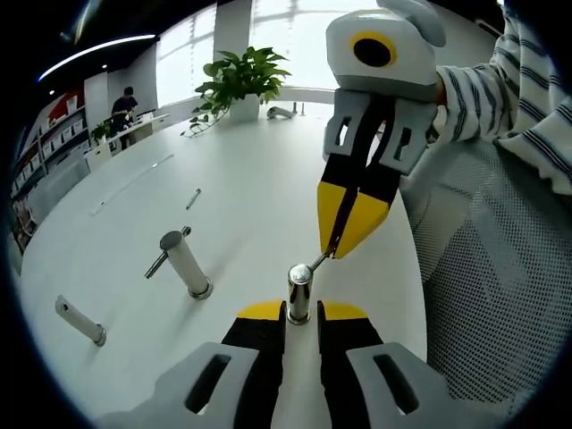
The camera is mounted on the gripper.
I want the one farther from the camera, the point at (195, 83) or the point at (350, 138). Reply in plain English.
The more distant is the point at (195, 83).
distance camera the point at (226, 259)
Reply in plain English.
Approximately 0.179 m.
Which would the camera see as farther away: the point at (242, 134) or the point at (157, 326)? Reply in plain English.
The point at (242, 134) sits farther back.
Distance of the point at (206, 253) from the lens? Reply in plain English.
0.183 m, roughly.
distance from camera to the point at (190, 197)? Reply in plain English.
Estimated at 0.266 m.
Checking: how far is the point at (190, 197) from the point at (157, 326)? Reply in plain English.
Around 0.207 m, point to point.
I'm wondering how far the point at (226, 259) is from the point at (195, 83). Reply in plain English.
About 3.439 m, straight-line.
